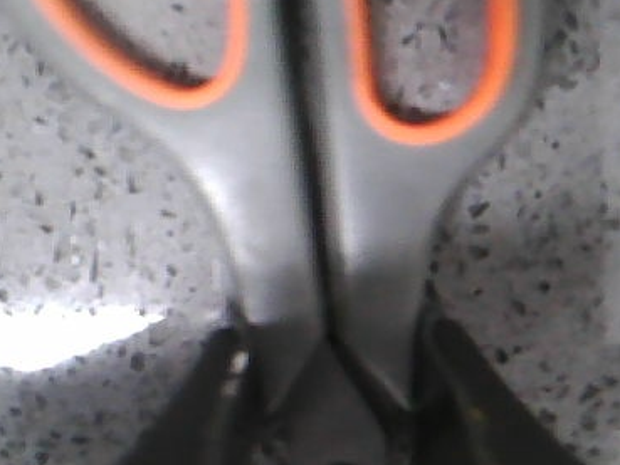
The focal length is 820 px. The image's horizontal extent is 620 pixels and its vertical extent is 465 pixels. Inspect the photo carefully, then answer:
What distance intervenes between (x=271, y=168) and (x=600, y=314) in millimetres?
59

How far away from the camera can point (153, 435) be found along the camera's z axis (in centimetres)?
8.9

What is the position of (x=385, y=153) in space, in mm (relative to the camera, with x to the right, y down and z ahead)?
(11, -11, 113)

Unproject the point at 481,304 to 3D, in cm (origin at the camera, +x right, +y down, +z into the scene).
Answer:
(2.7, 1.1, 13.1)

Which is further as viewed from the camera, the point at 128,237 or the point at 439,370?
the point at 128,237

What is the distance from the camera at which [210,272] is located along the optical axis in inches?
5.06

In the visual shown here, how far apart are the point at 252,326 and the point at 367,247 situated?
0.74 inches

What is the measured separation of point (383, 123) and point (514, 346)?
0.044m

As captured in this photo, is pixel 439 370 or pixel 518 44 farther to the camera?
pixel 518 44

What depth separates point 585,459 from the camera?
13.3 cm

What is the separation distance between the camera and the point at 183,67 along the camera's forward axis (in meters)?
0.123

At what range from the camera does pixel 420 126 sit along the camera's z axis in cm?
12.4

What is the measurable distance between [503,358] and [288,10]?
6.3 cm

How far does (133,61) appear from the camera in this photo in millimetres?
120

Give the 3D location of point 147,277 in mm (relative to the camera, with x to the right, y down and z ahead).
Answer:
(-25, 7, 128)

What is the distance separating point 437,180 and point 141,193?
46mm

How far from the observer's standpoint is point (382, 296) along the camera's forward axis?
0.113 metres

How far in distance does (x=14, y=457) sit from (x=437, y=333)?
0.227 feet

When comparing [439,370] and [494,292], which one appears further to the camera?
[494,292]

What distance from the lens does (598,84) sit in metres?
0.129

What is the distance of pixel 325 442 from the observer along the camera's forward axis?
11.2 cm
